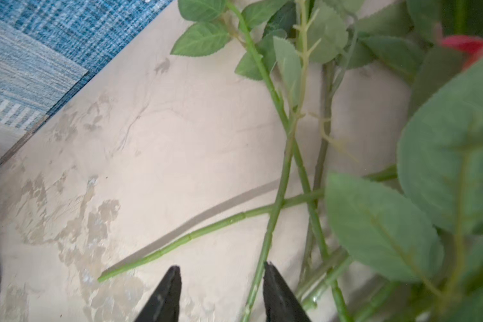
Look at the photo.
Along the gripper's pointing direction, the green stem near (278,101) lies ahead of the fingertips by 10 cm.
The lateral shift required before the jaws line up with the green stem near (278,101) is 5 cm to the right.
